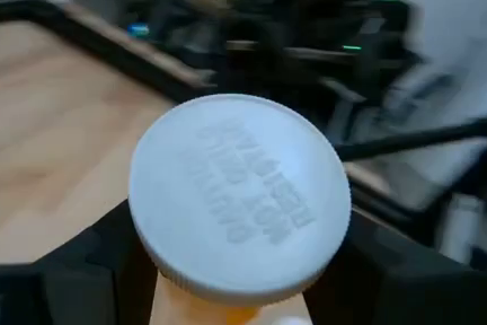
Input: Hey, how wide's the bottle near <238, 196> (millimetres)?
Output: Roughly 44 millimetres.
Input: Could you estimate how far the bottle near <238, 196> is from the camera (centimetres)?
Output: Roughly 7.2 centimetres.
